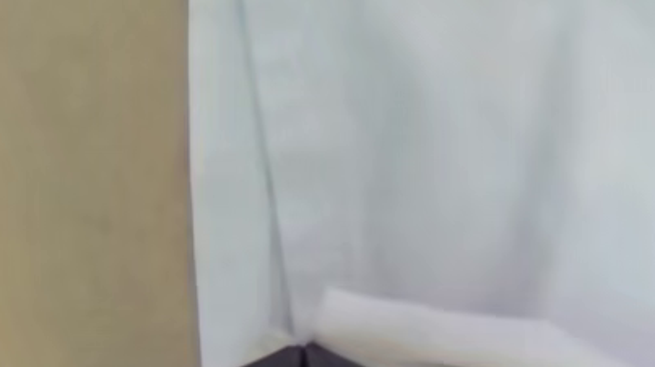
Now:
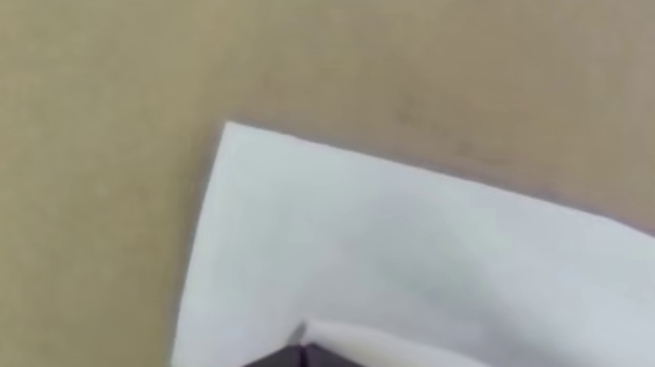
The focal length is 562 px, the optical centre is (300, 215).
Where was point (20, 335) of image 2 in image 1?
out of view
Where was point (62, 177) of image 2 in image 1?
out of view
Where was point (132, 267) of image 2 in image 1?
out of view
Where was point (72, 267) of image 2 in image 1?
out of view
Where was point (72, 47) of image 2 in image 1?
out of view
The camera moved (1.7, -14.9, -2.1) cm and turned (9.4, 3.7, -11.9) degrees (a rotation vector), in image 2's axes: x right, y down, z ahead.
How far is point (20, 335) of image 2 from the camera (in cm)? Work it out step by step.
In image 1: out of view, so can't triangulate
Depth by eye ≈ 20.1 cm
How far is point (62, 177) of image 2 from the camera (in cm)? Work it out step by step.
In image 1: out of view, so can't triangulate
Depth by eye ≈ 20.3 cm
